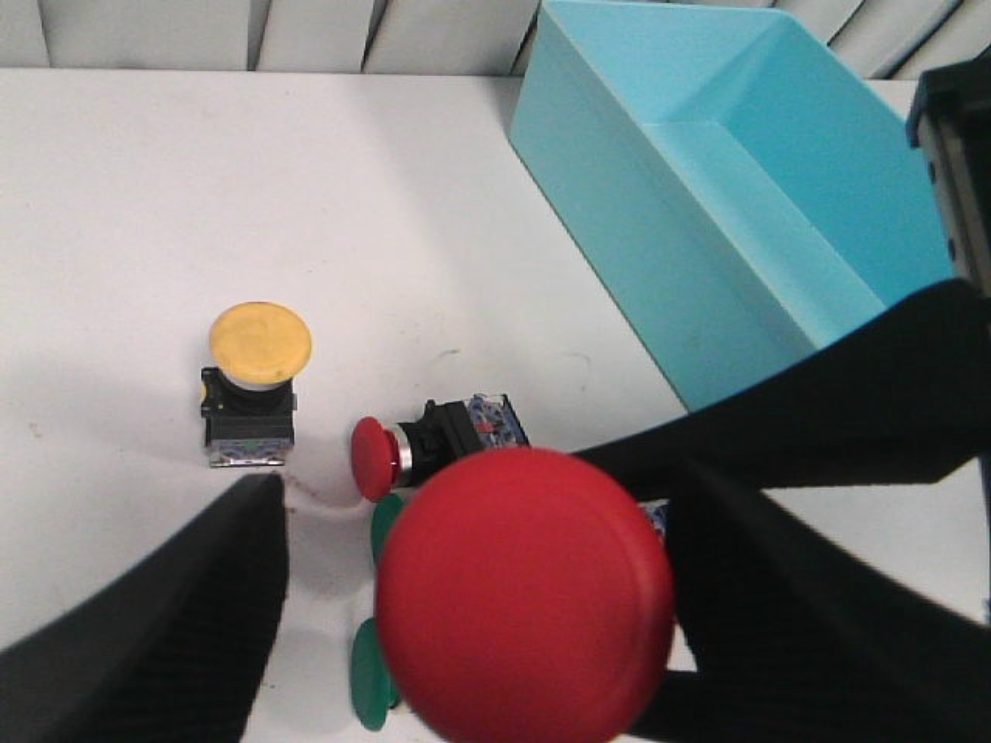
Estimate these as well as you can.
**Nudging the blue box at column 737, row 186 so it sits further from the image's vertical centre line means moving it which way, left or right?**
right

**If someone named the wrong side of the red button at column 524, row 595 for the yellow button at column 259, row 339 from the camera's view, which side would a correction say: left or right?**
left

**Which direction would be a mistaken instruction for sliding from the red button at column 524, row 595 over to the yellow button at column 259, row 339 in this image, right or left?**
right

